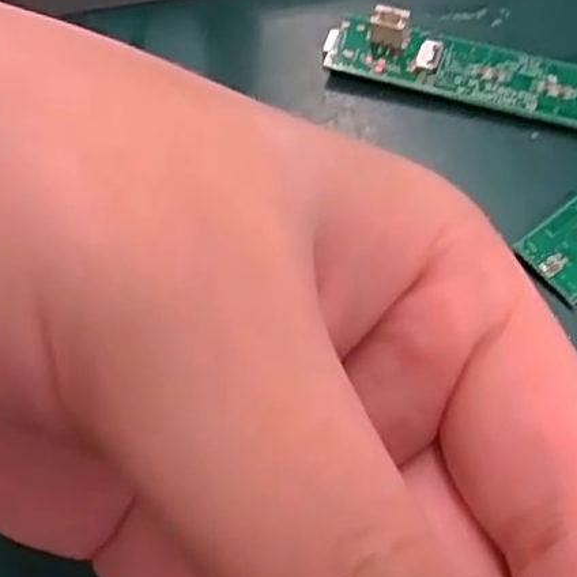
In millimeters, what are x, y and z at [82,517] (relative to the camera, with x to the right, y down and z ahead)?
(-28, 31, 109)

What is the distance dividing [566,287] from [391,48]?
0.230ft

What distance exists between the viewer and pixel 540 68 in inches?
7.14

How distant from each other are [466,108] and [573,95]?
24mm

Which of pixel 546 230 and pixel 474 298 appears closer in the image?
pixel 474 298

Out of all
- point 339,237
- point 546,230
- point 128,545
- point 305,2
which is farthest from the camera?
point 305,2

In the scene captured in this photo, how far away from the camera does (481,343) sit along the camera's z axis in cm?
8.9

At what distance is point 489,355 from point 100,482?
0.169 feet

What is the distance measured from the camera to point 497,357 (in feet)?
0.29

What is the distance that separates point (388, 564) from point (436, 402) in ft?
0.11

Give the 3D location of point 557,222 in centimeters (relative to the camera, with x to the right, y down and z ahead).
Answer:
(5.5, -1.3, 16.2)

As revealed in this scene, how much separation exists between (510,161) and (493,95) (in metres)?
0.02

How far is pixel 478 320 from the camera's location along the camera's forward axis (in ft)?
0.29

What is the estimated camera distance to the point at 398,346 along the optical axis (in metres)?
0.09

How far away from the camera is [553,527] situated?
0.271ft

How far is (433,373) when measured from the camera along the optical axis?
0.296 ft

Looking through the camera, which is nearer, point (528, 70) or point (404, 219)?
point (404, 219)

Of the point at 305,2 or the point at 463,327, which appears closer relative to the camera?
the point at 463,327

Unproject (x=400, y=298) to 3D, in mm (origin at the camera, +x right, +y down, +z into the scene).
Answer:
(13, 1, 90)

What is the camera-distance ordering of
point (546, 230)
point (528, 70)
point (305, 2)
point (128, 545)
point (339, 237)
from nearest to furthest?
1. point (339, 237)
2. point (128, 545)
3. point (546, 230)
4. point (528, 70)
5. point (305, 2)

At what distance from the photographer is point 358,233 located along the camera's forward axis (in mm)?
87

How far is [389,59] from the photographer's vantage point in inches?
7.33

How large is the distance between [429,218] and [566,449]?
29 millimetres
